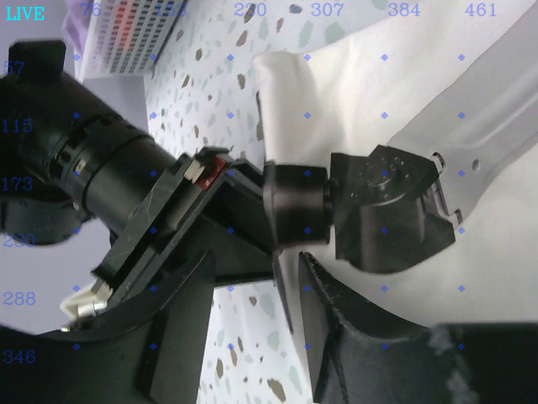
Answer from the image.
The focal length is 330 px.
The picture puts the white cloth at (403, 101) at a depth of 163 millimetres.
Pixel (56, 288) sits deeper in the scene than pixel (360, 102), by 247 millimetres.
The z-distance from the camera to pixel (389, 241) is 154 millimetres.
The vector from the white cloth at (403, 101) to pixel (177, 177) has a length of 118 millimetres.
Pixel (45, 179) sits 189 millimetres from the camera.
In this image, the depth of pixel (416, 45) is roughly 157 millimetres.
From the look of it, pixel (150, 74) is 545 millimetres from the camera.
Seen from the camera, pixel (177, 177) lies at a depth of 157 millimetres.
